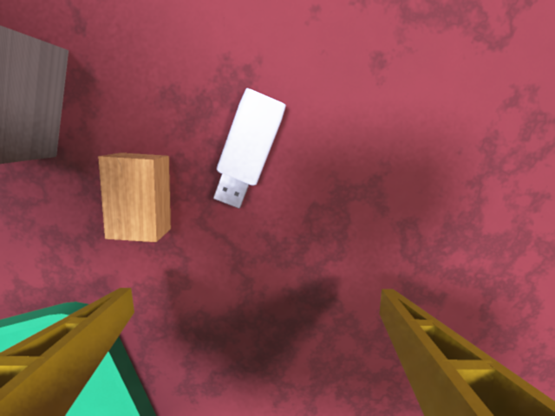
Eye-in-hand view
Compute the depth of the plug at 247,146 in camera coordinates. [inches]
4.9
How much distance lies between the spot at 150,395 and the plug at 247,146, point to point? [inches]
5.7
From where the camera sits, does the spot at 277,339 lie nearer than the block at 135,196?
no
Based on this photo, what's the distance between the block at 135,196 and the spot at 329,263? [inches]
3.5
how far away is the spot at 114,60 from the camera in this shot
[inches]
5.0
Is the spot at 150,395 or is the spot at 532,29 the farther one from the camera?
spot at 150,395
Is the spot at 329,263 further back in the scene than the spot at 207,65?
yes
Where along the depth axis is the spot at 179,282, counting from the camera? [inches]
5.9
